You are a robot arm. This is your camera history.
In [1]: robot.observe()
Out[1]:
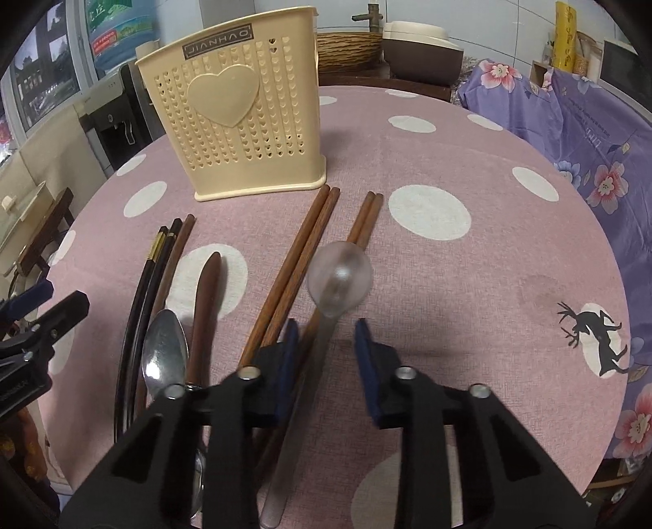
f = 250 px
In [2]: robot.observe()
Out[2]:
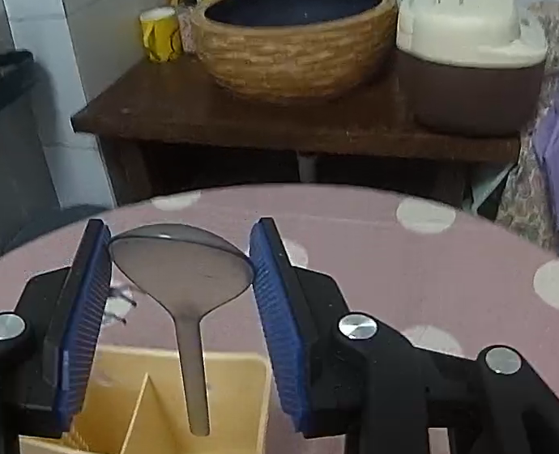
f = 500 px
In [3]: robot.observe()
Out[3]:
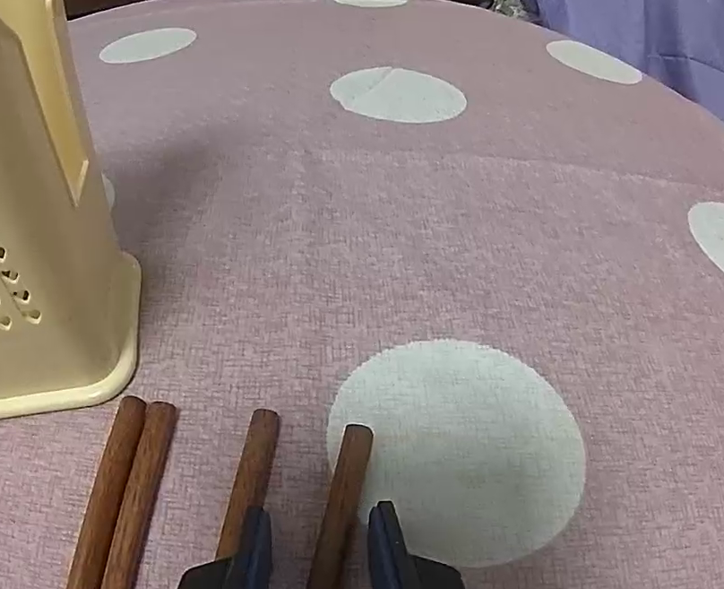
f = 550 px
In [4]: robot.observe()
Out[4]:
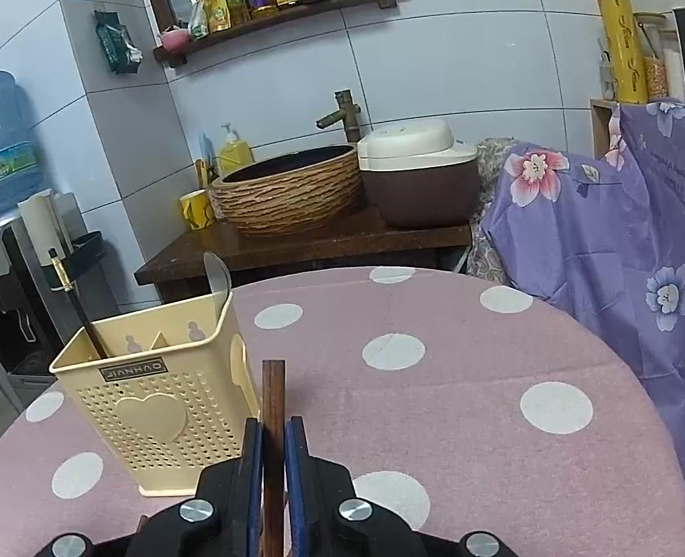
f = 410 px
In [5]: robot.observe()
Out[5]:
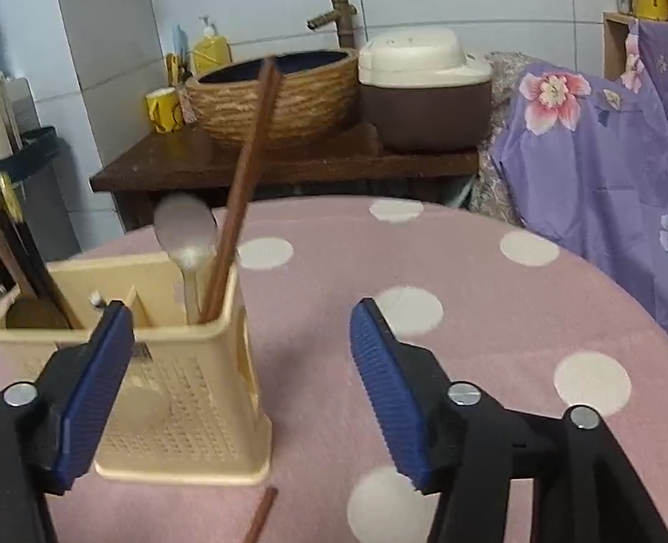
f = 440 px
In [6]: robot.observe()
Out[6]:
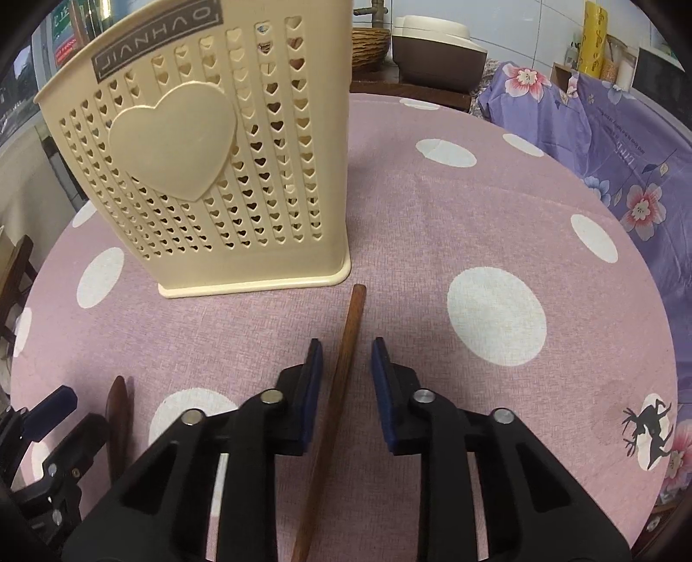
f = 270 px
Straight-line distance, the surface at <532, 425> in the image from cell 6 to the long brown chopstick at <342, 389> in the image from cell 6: 0.104 metres.
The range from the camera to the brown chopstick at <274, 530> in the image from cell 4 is 0.108 metres.
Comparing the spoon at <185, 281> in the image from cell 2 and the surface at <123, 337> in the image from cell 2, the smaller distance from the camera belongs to the spoon at <185, 281> in the image from cell 2.
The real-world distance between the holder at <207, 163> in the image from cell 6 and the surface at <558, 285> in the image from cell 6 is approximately 0.222 metres.
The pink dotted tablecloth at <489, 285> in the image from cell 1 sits 0.142 metres from the camera.
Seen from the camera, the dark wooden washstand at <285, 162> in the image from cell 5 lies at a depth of 0.764 metres.
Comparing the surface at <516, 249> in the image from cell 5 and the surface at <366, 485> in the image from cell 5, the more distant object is the surface at <516, 249> in the image from cell 5.
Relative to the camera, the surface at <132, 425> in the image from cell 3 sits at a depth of 0.133 metres.
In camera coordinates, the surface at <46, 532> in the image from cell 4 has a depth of 0.260 metres.
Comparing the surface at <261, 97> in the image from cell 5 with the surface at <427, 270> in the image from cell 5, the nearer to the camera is the surface at <261, 97> in the image from cell 5.
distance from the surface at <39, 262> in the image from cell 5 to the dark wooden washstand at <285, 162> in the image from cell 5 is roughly 0.570 metres
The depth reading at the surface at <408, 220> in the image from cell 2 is 0.569 metres.
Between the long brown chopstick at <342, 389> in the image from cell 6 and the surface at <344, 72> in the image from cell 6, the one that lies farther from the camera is the long brown chopstick at <342, 389> in the image from cell 6.
